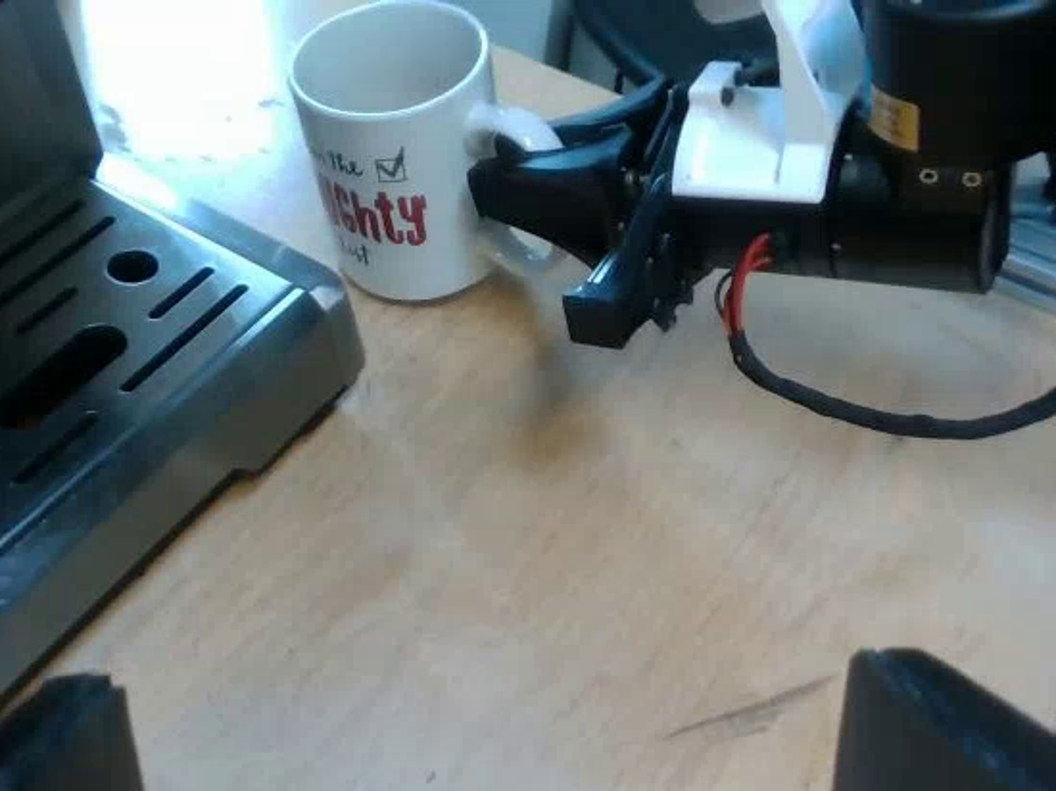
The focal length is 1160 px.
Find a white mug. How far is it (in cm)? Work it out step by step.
Pixel: (392, 77)
Edge pixels: (317, 175), (532, 114)
Size in the image = sqrt((532 - 317)**2 + (175 - 114)**2) = 223 px
True size ~ 8.9 cm
Depth = focal length * true size / size in the image = 1160 * 8.9 / 223 = 46.3 cm
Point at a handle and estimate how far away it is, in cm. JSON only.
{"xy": [490, 123], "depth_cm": 44.5}
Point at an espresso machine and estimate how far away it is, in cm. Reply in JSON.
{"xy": [64, 356], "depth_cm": 40.1}
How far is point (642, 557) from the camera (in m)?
0.435
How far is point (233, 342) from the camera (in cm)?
40.9
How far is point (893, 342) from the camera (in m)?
0.520
